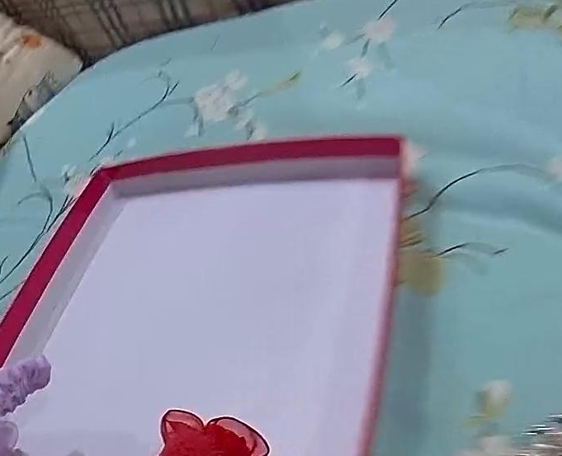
Is pixel (372, 60) nearer the camera than pixel (2, 110), or is it the reverse? Format: JSON -> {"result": "pixel (372, 60)"}
Looking at this photo, is pixel (351, 86) or pixel (385, 156) farther from where the picture was taken? Format: JSON -> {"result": "pixel (351, 86)"}
Give the depth of pixel (45, 251) relative to the camera. Answer in centimeters. Format: JSON -> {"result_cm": 29.8}
Depth reading at pixel (534, 452) (centimeters)? Format: JSON -> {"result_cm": 16.8}
Please determine how far apart pixel (45, 251) and pixel (351, 86) are. Answer in centimeters. Format: JSON -> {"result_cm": 23.3}
What's the distance between pixel (20, 162) and pixel (2, 110) (centimeters)? Format: JSON -> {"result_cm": 9.1}
From this vantage point, how far off is pixel (20, 162) (centimeters)? Format: JSON -> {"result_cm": 42.6}
how far is it pixel (385, 156) to pixel (534, 452)
Answer in centimeters. Format: JSON -> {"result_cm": 18.0}
